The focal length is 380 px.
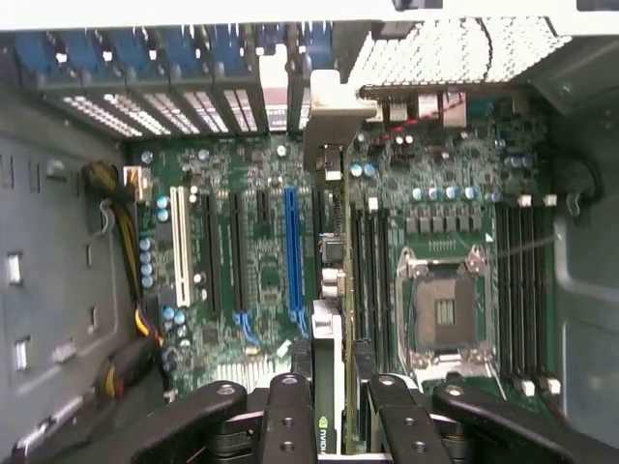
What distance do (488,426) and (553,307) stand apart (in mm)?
267

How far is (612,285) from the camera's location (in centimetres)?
25.4

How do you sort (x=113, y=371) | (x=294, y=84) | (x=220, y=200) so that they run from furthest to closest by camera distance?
(x=220, y=200) → (x=113, y=371) → (x=294, y=84)

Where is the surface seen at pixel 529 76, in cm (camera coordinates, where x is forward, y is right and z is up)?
(24.9, 14.6, 10.6)

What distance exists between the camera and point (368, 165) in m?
0.29

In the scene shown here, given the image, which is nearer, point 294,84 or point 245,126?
point 294,84

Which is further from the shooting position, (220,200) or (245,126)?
(220,200)

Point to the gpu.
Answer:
(325, 411)

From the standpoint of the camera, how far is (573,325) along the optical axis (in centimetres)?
29.0

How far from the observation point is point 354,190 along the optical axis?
0.29 m

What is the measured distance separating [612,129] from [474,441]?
0.814ft

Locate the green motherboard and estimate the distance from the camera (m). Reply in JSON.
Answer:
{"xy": [242, 261], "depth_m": 0.285}

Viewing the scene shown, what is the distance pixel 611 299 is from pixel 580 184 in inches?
3.29

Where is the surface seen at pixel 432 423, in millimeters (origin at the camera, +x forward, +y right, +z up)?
(84, 28, -42)

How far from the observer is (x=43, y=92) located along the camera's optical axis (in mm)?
179

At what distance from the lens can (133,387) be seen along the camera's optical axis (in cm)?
23.1

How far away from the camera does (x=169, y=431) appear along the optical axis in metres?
0.08

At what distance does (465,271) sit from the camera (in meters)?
0.30

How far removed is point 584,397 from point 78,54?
385mm
